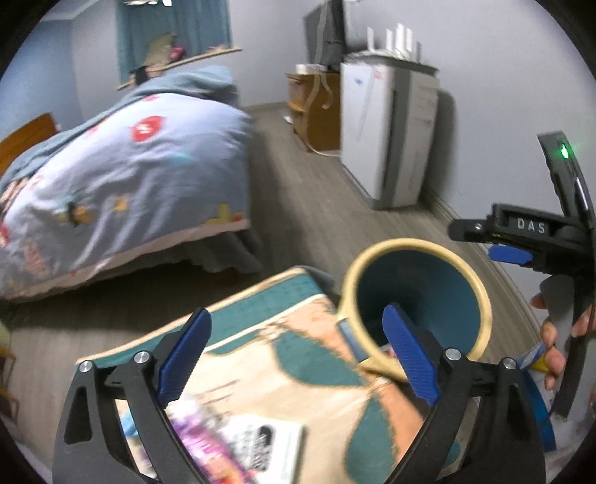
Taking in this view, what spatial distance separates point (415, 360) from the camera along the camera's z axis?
76 mm

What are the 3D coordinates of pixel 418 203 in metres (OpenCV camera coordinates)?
(0.543, -0.194, 0.921)

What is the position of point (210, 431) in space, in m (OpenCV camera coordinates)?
(-0.104, 0.220, 0.191)

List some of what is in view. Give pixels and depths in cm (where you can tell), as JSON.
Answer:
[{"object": "white appliance", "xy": [387, 130], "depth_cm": 65.8}, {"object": "purple packet", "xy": [201, 436]}, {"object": "bin", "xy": [481, 298], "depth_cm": 29.1}, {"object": "small white box", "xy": [268, 443]}, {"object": "blue quilt", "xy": [123, 179], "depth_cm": 35.0}, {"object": "wooden cabinet", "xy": [313, 104], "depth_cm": 110.6}]

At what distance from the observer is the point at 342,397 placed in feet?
0.805

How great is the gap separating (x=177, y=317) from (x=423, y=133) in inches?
40.43

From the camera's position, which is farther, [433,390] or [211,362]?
[211,362]

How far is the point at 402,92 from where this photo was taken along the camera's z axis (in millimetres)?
556

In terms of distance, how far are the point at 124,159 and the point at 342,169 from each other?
1027 mm

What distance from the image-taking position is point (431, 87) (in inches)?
21.40

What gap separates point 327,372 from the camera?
0.272 meters

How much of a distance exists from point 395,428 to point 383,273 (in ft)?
0.921

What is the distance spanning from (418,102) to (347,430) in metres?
0.876

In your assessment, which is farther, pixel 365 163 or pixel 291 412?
pixel 365 163

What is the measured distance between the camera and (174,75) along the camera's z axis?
0.464 m

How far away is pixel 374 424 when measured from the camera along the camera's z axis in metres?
0.211

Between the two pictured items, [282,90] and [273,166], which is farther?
[282,90]

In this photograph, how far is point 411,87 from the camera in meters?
0.543
